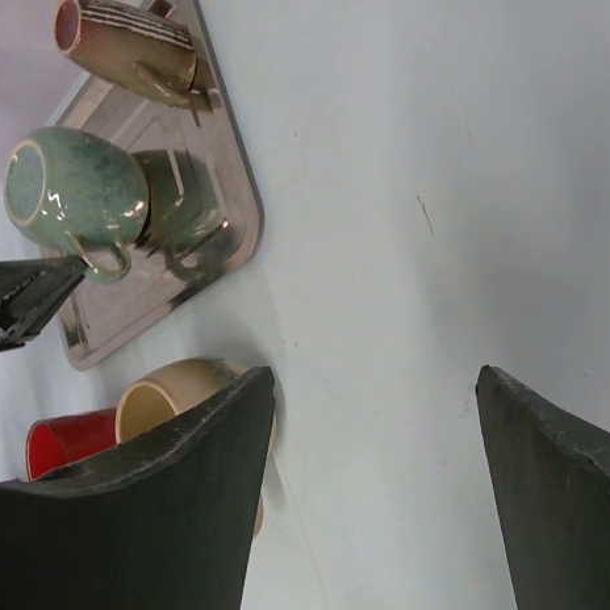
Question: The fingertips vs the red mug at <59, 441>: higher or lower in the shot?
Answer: Higher.

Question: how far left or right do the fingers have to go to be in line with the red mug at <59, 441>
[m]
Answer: Left 0.27 m.

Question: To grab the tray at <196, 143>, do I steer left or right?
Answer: Left.

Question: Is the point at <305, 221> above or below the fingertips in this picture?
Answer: Above.

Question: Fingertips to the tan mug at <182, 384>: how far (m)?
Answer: 0.23 m.

